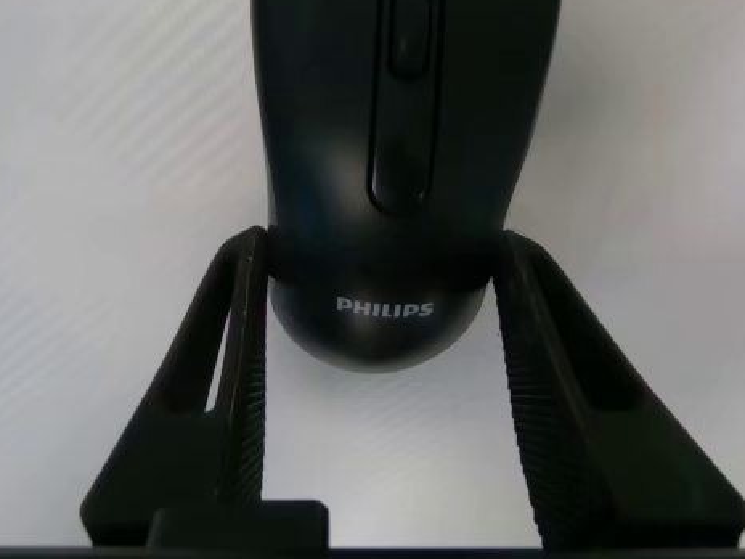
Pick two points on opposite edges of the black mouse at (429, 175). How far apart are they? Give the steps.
Actual size ≈ 5.1 cm
Edges: (268, 175), (517, 175)
Size in the image = 517 - 268 = 249 px
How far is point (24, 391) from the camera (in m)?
0.184
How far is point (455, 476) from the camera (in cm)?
20.1
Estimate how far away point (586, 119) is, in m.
0.141
